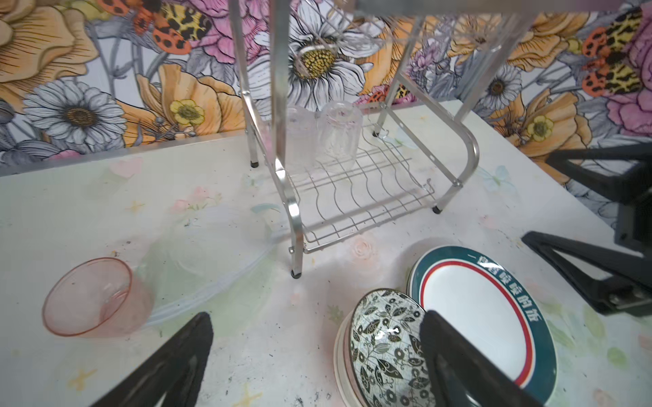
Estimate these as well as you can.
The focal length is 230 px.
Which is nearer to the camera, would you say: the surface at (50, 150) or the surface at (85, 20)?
The surface at (85, 20)

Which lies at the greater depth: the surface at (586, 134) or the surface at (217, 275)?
The surface at (586, 134)

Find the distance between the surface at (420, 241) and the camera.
41.8 centimeters

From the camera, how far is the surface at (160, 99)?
43.7 centimeters

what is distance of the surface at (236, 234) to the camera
37.8 centimeters

